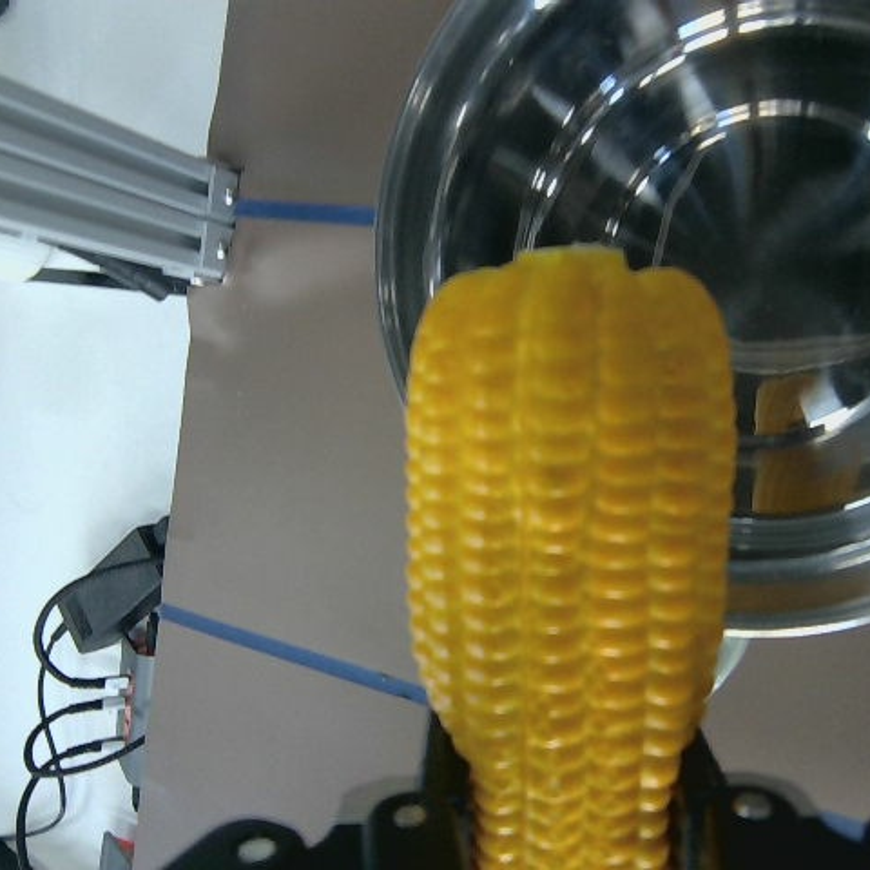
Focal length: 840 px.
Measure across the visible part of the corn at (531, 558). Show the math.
Real size ≈ 4.4 cm
Endpoints: (410, 558), (725, 558)
Size in pixels = 725 − 410 = 315 px
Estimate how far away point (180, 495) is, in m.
0.507
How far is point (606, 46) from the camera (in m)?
0.323
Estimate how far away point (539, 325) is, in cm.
10.8
